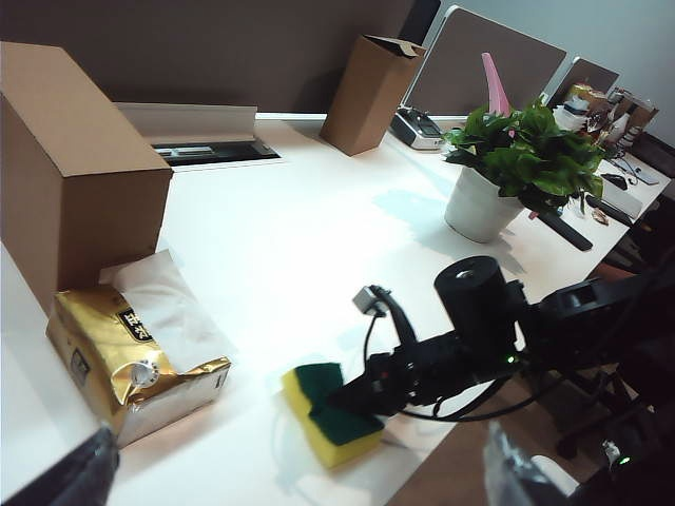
[request] Would turning the camera right reduce the error in centring the brown cardboard box at (85, 185)?
[reply] No.
[request] If the camera had to face away from the brown cardboard box at (85, 185), which way would it rotate, right or left?
[reply] Right.
